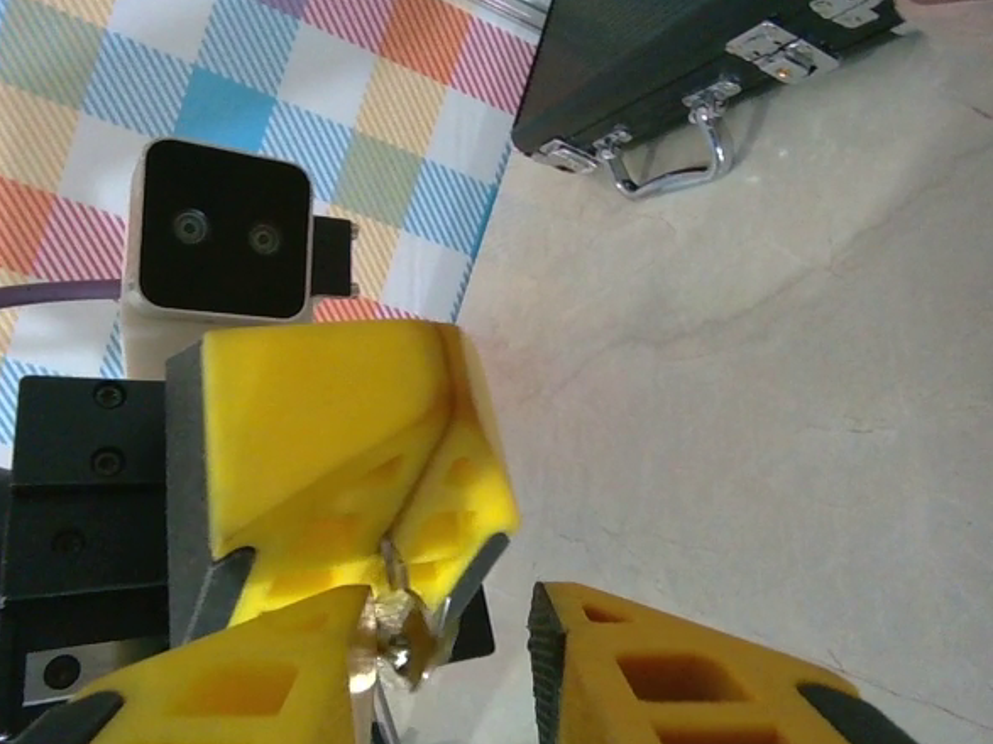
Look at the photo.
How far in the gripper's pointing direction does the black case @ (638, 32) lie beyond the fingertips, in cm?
31.3
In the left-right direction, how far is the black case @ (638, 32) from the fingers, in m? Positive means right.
0.097
